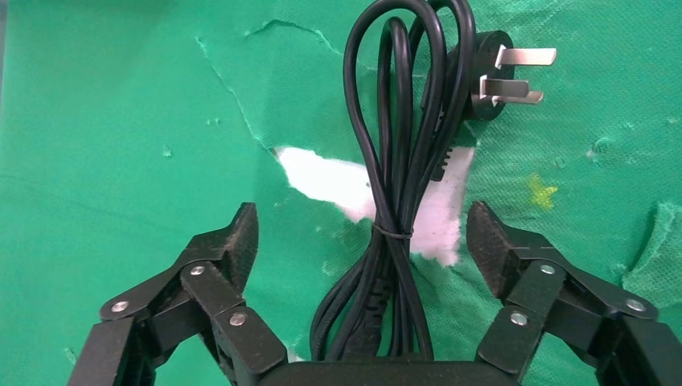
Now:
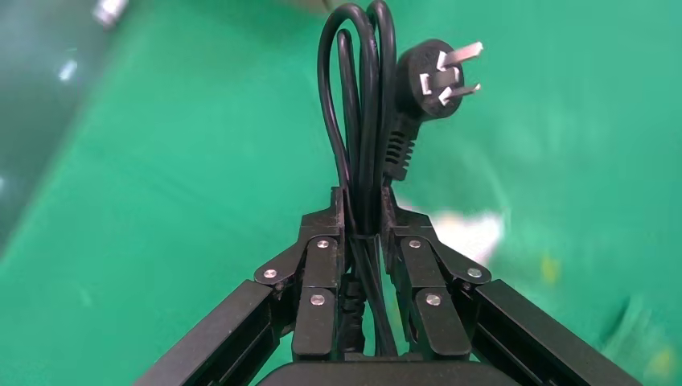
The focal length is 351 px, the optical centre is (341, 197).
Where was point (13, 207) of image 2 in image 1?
out of view
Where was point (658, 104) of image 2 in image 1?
out of view
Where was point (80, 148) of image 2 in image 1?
[4, 187]
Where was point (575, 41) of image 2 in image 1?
out of view
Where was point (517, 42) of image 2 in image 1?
out of view
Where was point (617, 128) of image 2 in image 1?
out of view
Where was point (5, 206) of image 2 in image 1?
out of view
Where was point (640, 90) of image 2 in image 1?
out of view
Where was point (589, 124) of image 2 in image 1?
out of view
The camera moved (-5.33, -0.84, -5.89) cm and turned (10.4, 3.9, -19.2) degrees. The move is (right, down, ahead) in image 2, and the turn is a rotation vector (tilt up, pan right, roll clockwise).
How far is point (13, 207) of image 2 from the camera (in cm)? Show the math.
Match in image 1: out of view, so can't triangulate
Depth ≈ 38.1 cm
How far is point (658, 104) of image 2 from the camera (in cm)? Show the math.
Match in image 1: out of view, so can't triangulate
Depth ≈ 46.1 cm
